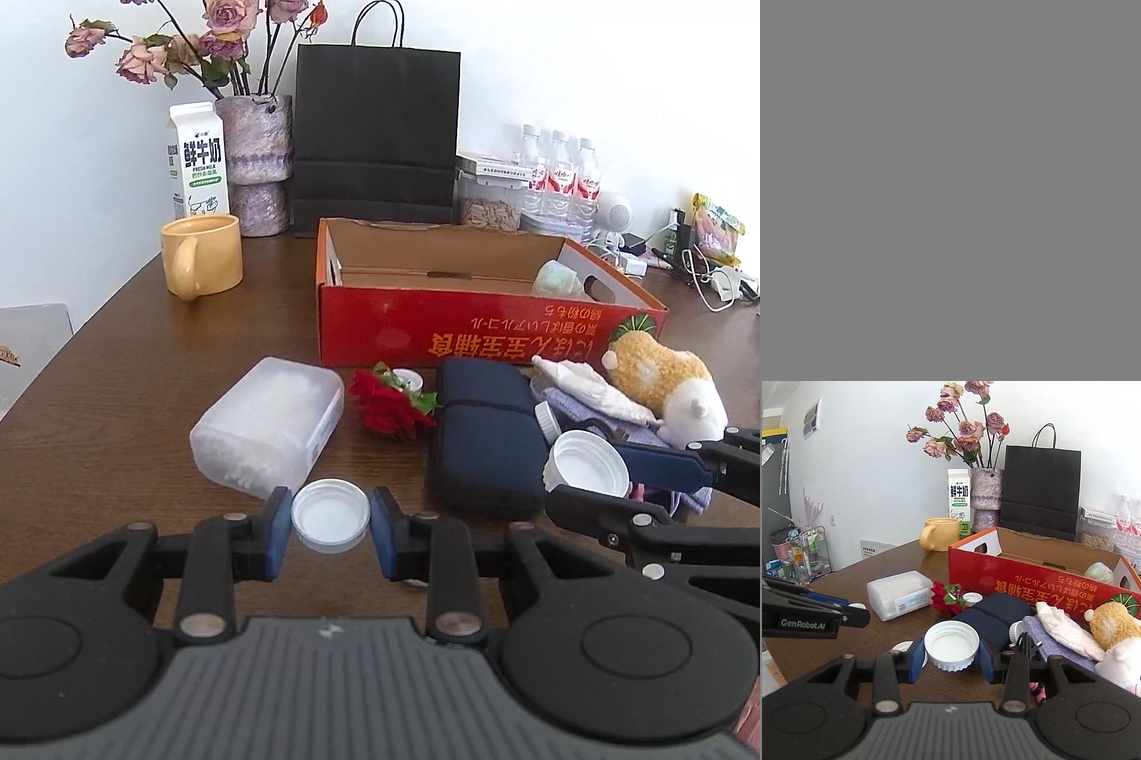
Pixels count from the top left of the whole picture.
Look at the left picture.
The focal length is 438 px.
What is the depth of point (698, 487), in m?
0.135
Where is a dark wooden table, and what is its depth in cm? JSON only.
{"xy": [100, 409], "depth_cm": 30.7}
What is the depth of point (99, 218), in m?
0.764
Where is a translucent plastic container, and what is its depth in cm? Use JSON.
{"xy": [271, 427], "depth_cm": 23.0}
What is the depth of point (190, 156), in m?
0.548
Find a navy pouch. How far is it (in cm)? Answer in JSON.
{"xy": [481, 444], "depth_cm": 23.7}
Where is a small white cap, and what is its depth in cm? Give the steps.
Location: (332, 515)
Edge pixels: (331, 478), (331, 554)
Size in the image = 554 - 478 = 76 px
Real size ≈ 2.5 cm
Depth = focal length × real size / size in the image = 438 × 2.5 / 76 = 14.4 cm
